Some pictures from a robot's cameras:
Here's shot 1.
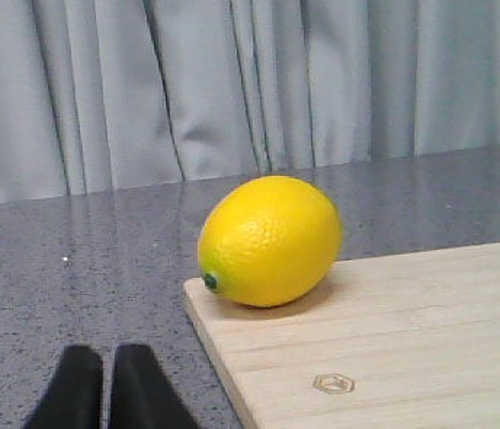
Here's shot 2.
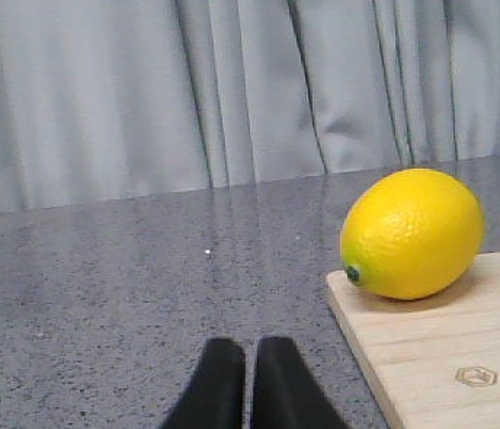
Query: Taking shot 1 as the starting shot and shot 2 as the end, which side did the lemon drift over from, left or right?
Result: left
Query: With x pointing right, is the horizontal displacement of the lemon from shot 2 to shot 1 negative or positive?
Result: negative
